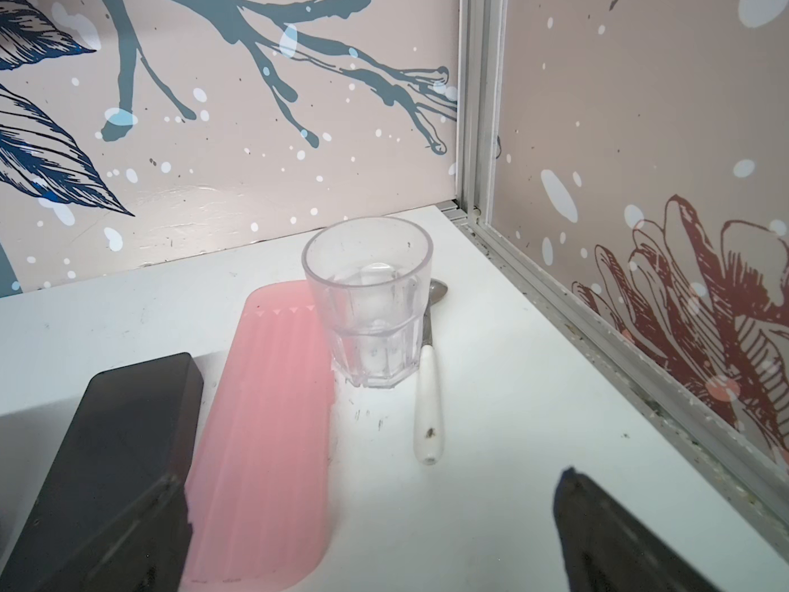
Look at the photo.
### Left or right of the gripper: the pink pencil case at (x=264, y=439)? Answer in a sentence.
With the gripper as reference, the pink pencil case at (x=264, y=439) sits to the left.

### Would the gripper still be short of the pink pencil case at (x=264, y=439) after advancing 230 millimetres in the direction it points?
no

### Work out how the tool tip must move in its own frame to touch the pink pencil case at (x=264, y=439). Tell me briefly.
Shift 69 millimetres left, 108 millimetres down and 112 millimetres forward.

